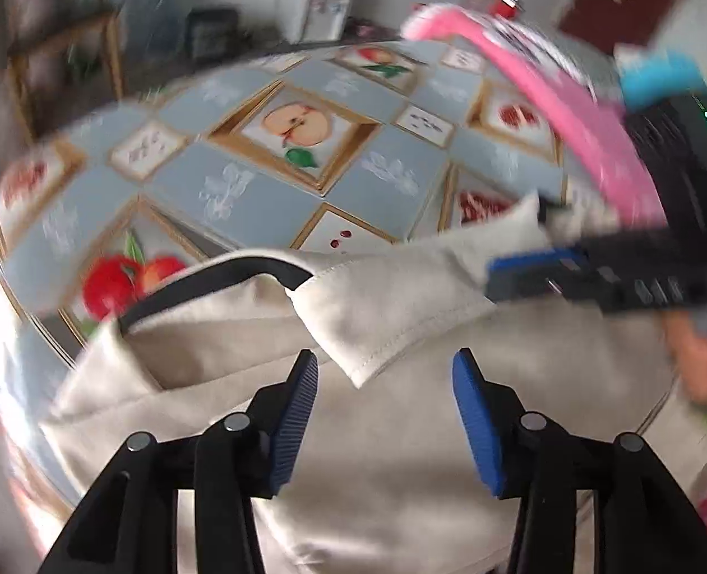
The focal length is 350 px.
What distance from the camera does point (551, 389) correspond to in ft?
0.698

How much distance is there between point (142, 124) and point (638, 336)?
53.2 centimetres

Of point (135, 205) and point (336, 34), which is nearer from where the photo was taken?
point (135, 205)

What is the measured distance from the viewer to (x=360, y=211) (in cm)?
27.2

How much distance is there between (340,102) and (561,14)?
315.6 cm

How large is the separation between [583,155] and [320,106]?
1.246 feet

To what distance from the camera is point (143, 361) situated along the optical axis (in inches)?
6.37

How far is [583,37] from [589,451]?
3312mm

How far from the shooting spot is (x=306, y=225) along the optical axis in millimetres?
254

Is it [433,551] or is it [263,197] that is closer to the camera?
[433,551]

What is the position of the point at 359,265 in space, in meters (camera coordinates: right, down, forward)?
(0.003, -0.012, 0.188)

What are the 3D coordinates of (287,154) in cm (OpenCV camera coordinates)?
(-6.0, -11.6, 28.7)

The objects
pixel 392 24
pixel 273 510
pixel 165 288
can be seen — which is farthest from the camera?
pixel 392 24

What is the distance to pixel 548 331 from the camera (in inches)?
9.05

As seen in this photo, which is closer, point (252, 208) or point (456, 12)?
point (252, 208)

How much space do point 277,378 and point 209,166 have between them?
0.629 feet

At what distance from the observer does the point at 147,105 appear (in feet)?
0.939

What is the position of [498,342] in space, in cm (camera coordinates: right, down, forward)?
(9.8, 3.9, 21.8)

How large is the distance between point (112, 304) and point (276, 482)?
189 mm

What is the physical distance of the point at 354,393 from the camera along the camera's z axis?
0.604 ft

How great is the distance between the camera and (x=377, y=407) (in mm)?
186

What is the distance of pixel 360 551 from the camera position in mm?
137

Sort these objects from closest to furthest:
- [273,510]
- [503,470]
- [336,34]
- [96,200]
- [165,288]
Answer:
[503,470] → [273,510] → [165,288] → [96,200] → [336,34]
